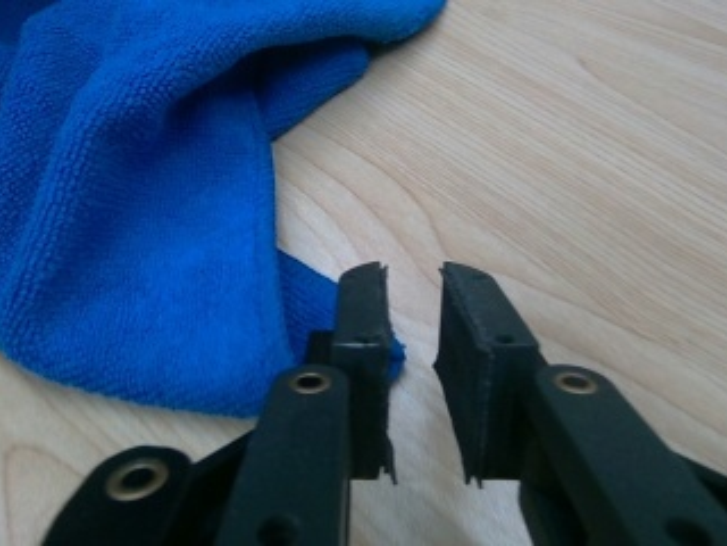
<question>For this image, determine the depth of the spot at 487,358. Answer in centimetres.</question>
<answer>7.2 centimetres.</answer>
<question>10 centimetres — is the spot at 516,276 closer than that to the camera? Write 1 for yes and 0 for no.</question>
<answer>0</answer>
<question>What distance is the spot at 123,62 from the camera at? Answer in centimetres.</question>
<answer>14.7 centimetres.</answer>
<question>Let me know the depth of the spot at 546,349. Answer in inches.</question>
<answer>5.2 inches.</answer>
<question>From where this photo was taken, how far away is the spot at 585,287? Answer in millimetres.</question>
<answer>142 millimetres.</answer>
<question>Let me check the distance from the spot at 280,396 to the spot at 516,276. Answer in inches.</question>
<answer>3.8 inches.</answer>
